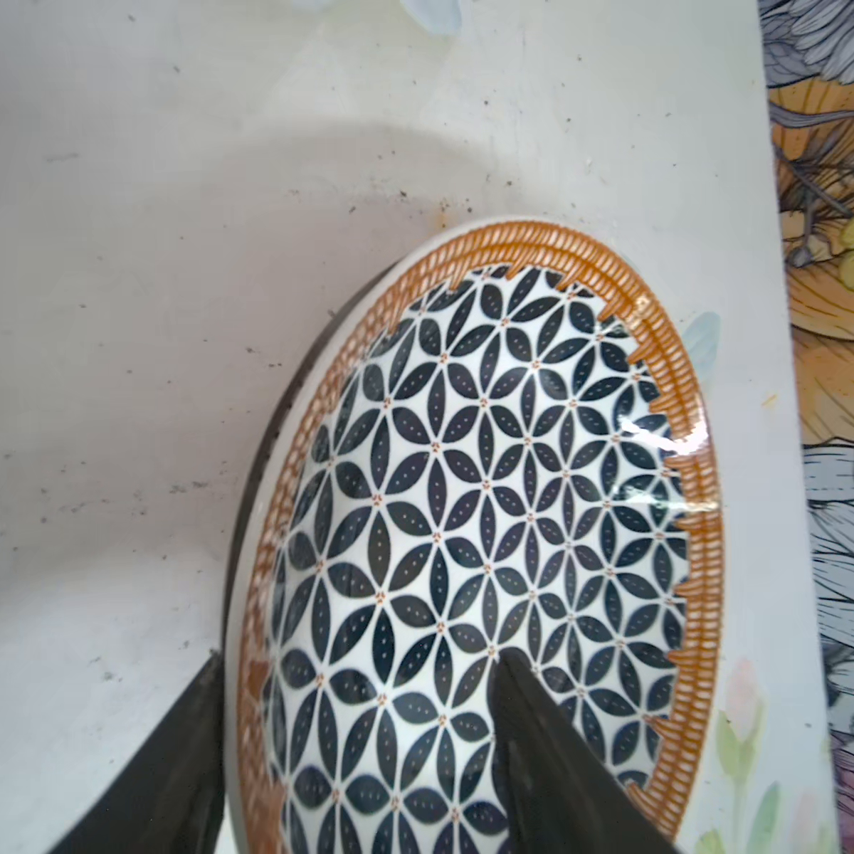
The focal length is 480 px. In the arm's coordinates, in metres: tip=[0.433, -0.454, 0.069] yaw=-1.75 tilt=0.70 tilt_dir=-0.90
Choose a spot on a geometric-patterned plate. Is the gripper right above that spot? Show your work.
Geometric-patterned plate: pixel (485, 505)
Spot straight below the gripper: (296, 615)
Error right in the image ≈ 0.072 m
Error up in the image ≈ 0.022 m
Image right, in the arm's axes = (cos(yaw), sin(yaw)) = (cos(-1.75), sin(-1.75)) = (-0.178, -0.984)
Image up, in the arm's axes = (-sin(yaw), cos(yaw)) = (0.984, -0.178)
Move = error right · image right + error up · image up = 0.072 · (-0.178, -0.984) + 0.022 · (0.984, -0.178) = (0.009, -0.075) m
New position = tip + move = (0.433, -0.454) + (0.009, -0.075) = (0.442, -0.529) m
Length of the move = √(0.009² + (-0.075)²) = 0.076 m
Lined up (within 0.02 m)? 0.076 ≥ 0.02, so no
